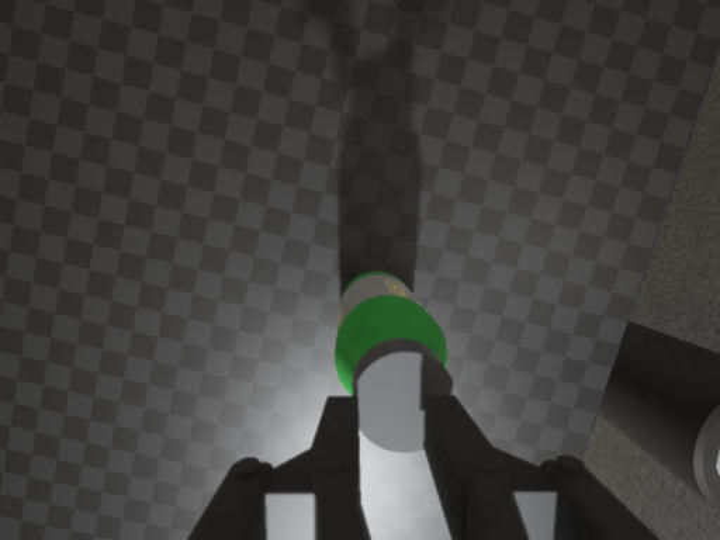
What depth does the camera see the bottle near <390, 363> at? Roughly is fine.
The bottle near <390, 363> lies at roughly 11 centimeters from the camera.
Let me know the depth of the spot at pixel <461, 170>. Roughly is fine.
The camera sees the spot at pixel <461, 170> at a depth of 23 centimeters.
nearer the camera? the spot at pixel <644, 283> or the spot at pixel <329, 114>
The spot at pixel <644, 283> and the spot at pixel <329, 114> differ in depth, and the closer of them is the spot at pixel <329, 114>.
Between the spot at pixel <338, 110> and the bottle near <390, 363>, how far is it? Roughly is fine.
Taking depth into account, the bottle near <390, 363> and the spot at pixel <338, 110> are 16 centimeters apart.
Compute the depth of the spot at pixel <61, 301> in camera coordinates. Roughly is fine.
Measured from the camera, the spot at pixel <61, 301> is 23 centimeters away.
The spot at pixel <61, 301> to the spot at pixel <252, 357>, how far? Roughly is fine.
The distance from the spot at pixel <61, 301> to the spot at pixel <252, 357> is 11 centimeters.
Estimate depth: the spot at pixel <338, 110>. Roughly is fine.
Looking through the camera, the spot at pixel <338, 110> is about 22 centimeters away.
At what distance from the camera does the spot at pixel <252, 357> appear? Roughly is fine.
The estimated depth of the spot at pixel <252, 357> from the camera is 24 centimeters.
